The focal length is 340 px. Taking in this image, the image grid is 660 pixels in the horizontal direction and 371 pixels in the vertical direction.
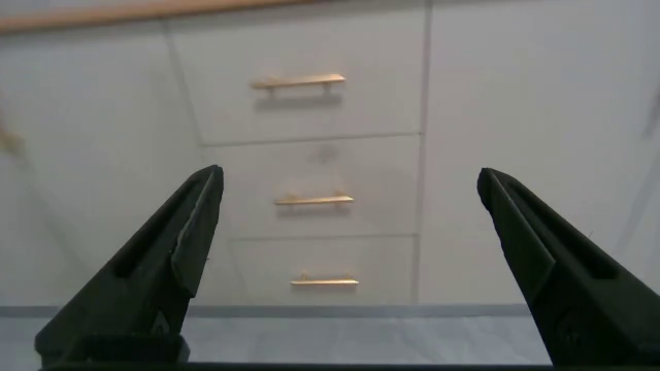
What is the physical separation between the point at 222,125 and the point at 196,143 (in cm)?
6.7

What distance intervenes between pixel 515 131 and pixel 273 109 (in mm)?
401

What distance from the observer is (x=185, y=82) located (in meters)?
0.557

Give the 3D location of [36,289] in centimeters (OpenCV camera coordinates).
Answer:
(-78.7, 27.5, 90.4)

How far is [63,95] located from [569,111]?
0.852m

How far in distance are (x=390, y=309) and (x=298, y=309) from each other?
9.60 inches

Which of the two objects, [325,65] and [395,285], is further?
[395,285]

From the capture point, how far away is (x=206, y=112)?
1.906 ft

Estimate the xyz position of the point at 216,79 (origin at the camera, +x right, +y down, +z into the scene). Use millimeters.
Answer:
(-184, -175, 548)

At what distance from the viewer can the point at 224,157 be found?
24.57 inches

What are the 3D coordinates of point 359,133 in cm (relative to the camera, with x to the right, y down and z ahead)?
(5.2, -9.1, 57.5)

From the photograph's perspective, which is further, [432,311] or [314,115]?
[432,311]

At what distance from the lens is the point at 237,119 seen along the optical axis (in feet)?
1.905

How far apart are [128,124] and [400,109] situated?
0.484 meters

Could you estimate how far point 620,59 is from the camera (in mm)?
484

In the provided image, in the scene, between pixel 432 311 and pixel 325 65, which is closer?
pixel 325 65

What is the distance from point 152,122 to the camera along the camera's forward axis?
602mm

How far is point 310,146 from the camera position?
595 millimetres

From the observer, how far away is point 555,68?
49.7 cm

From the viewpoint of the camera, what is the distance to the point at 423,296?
764mm

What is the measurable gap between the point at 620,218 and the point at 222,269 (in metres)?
0.825
